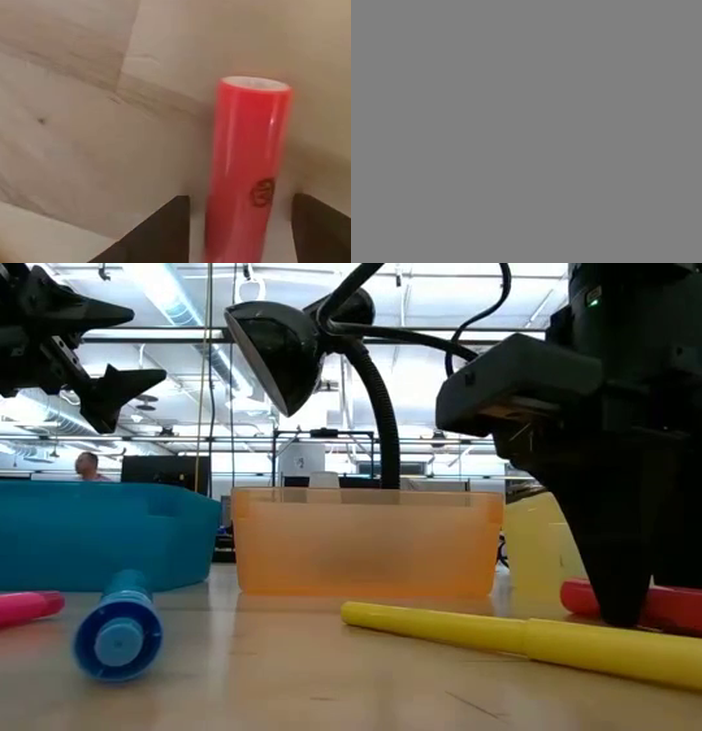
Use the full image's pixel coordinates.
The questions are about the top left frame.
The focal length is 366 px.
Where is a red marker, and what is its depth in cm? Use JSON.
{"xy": [247, 156], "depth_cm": 8.8}
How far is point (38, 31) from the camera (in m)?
0.097
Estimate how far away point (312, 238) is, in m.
0.091
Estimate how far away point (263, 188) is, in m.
0.091
